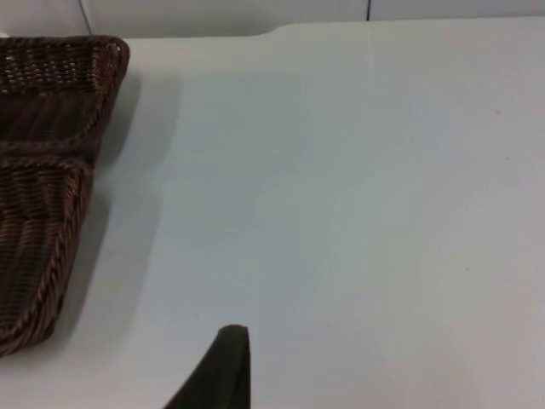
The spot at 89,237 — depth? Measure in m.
0.502 m
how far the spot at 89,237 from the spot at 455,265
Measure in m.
0.339 m
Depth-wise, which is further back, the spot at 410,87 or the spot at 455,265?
the spot at 410,87
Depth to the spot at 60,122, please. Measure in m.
0.590 m
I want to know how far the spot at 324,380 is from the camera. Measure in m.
0.398 m
